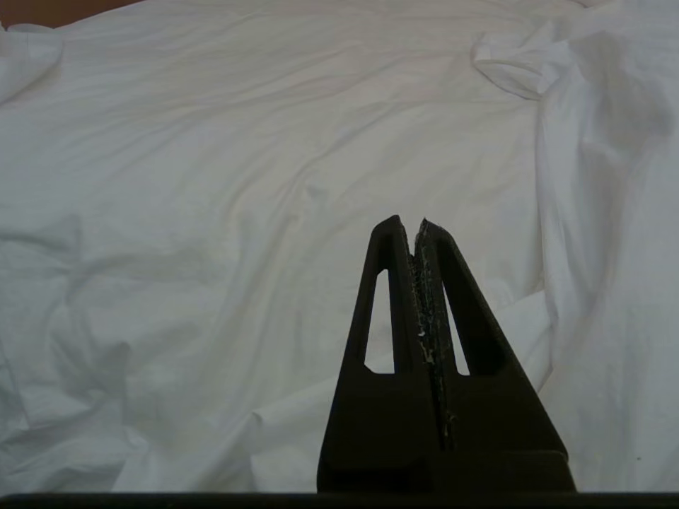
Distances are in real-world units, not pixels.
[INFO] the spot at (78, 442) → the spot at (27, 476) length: 64mm
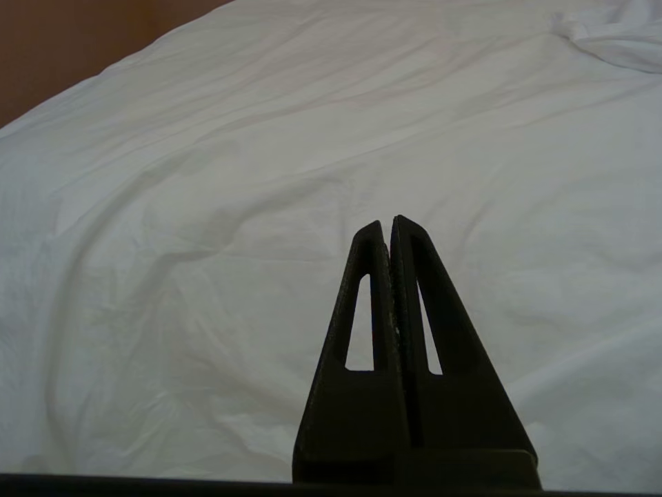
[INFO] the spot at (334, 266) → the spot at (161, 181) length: 196mm
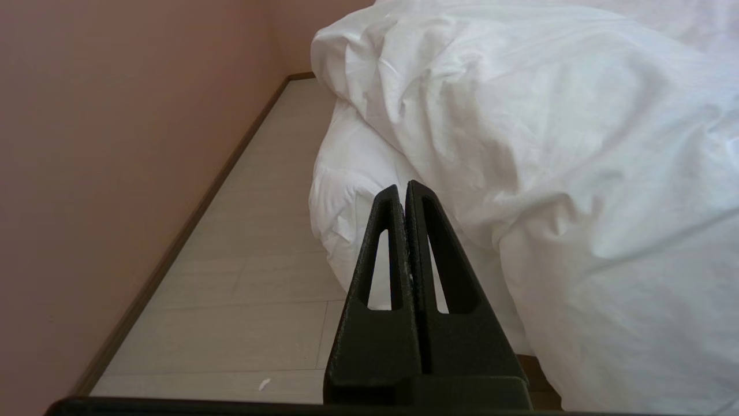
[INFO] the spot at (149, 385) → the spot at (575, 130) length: 1079mm
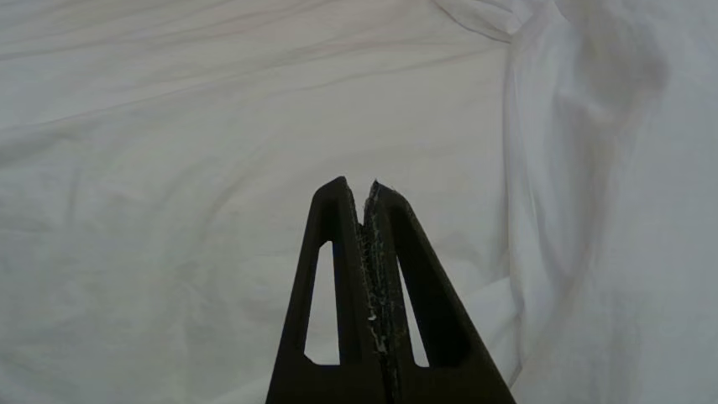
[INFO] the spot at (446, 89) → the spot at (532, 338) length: 205mm
